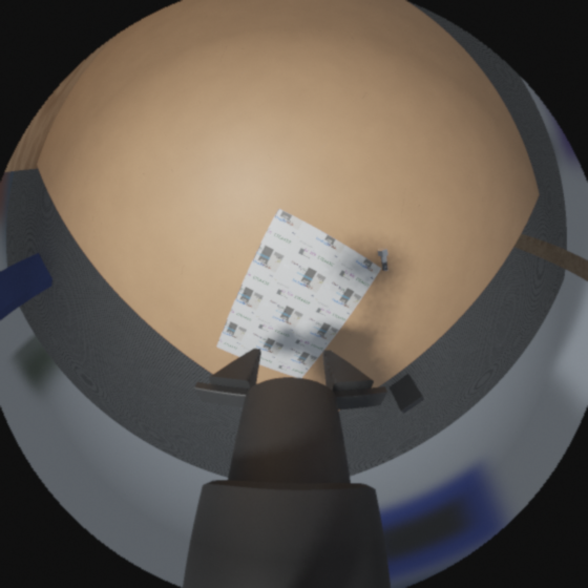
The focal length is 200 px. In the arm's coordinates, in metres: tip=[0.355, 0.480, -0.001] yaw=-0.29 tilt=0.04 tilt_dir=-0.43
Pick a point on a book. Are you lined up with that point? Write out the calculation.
Book: pixel (295, 296)
Spot straight below the gripper: (289, 301)
Gap right in the image ≈ 0.007 m
Gap up in the image ≈ 0.007 m
Image right, in the arm's axes = (cos(yaw), sin(yaw)) = (cos(-0.29), sin(-0.29)) = (0.958, -0.286)
Image up, in the arm's axes = (-sin(yaw), cos(yaw)) = (0.286, 0.958)
Move = gap right · image right + gap up · image up = 0.007 · (0.958, -0.286) + 0.007 · (0.286, 0.958) = (0.009, 0.005) m
Goal = tip + move = (0.355, 0.480) + (0.009, 0.005) = (0.364, 0.485) m
Length of the move = √(0.009² + 0.005²) = 0.010 m
Lined up (within 0.02 m)? 0.010 < 0.02, so yes
